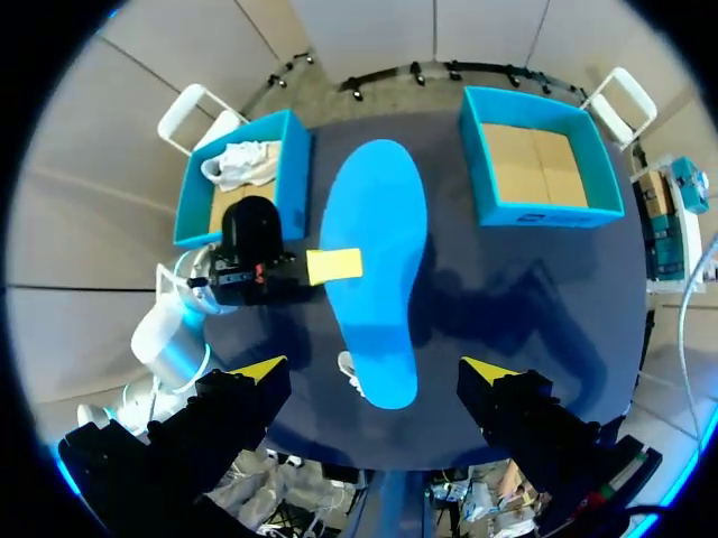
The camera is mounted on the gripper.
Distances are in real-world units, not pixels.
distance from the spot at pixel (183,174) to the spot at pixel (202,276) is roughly 185.1 cm
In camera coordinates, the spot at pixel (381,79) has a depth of 138.1 cm.
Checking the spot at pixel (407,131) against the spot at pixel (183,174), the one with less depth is the spot at pixel (407,131).
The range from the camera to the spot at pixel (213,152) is 50.8 cm.
